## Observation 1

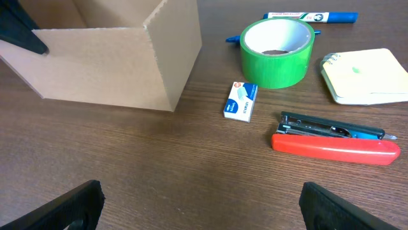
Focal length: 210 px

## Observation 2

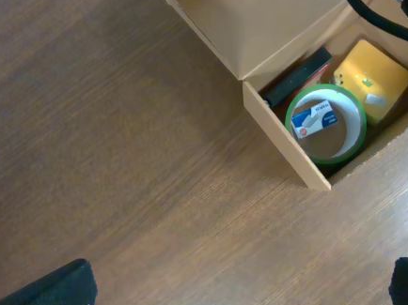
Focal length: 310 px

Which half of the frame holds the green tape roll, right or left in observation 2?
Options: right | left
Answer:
right
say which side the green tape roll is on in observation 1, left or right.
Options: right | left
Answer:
right
